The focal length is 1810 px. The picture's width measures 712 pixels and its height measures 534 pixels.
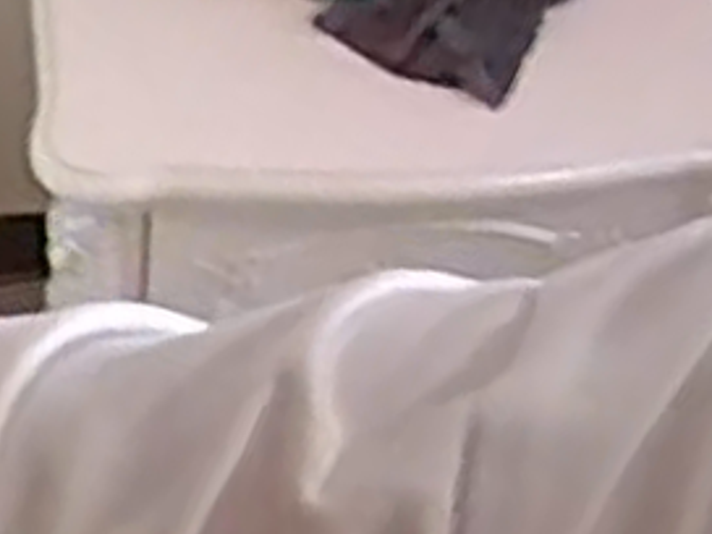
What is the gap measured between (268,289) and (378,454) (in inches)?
42.88

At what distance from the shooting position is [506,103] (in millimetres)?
1268

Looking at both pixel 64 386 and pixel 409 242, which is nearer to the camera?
pixel 64 386

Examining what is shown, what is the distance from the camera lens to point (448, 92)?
1.267 meters

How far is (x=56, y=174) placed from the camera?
3.986 ft

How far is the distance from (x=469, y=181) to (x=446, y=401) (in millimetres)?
978

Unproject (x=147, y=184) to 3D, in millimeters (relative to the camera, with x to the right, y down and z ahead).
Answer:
(-140, -55, 1209)

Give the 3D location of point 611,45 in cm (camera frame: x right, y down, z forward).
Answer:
(18.6, -16.1, 132.1)

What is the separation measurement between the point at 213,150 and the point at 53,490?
947mm

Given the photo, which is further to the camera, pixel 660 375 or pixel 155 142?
pixel 155 142

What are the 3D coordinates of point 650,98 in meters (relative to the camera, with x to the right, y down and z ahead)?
(0.207, -0.119, 1.276)

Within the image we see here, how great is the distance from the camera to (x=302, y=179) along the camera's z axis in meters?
1.215

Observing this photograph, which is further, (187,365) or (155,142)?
(155,142)

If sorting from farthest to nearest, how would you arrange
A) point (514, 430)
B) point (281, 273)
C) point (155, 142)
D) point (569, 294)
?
point (281, 273) → point (155, 142) → point (569, 294) → point (514, 430)

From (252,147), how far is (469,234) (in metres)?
0.186

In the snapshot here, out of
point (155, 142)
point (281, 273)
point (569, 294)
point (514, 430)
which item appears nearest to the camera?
point (514, 430)

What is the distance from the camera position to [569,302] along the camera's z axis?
0.886 feet

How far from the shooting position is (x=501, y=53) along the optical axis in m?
1.322

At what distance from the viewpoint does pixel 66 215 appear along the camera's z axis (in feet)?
4.092

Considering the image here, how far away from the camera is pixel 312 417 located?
10.27 inches

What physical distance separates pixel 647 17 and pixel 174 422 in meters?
1.140

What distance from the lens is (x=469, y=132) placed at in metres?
1.238

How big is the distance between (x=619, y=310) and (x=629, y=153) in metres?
1.015
